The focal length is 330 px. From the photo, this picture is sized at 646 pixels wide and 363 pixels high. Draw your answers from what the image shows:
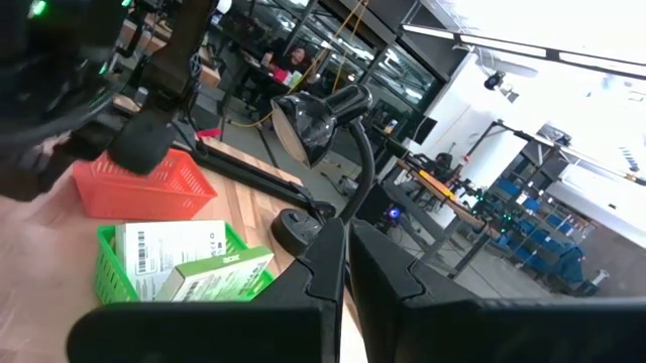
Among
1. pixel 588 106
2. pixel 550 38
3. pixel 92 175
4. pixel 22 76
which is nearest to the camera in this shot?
pixel 22 76

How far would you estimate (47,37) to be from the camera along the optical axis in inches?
7.97

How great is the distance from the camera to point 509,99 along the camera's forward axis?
422.9 cm

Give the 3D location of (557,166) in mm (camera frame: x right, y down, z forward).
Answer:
(2914, -160, 4001)

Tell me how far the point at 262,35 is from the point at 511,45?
250.0 cm

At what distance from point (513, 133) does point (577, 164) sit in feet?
3.57

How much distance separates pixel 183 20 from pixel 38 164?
302 millimetres

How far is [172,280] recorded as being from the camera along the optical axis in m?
0.26

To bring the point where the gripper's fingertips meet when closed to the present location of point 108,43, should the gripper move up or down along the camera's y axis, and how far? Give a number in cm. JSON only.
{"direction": "up", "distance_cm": 12.1}

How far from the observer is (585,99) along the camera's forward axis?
362.0 cm

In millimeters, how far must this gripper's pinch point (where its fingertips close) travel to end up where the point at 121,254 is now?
253

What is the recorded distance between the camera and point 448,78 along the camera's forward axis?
14.810 ft

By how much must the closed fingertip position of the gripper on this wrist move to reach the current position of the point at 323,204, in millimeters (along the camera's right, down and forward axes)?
(-6, 39, 665)

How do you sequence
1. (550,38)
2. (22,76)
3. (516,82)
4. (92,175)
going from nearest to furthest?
1. (22,76)
2. (92,175)
3. (550,38)
4. (516,82)

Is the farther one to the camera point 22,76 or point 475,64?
point 475,64

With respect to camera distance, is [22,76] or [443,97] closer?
[22,76]

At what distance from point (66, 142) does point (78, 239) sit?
112 millimetres

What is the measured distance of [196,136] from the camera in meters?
0.65

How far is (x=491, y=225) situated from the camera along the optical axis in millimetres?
3301

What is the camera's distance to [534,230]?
13.565 ft

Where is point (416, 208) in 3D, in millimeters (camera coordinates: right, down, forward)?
(1006, 301, 3477)

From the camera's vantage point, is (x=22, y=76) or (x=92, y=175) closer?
(x=22, y=76)

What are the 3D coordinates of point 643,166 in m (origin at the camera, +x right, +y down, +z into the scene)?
(3.539, -0.141, 3.564)

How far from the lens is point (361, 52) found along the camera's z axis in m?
4.19

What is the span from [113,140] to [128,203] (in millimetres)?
116

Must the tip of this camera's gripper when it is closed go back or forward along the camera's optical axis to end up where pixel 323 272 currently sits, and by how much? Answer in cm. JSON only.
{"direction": "back", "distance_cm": 4.1}

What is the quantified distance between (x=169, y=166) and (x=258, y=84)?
3.33 meters
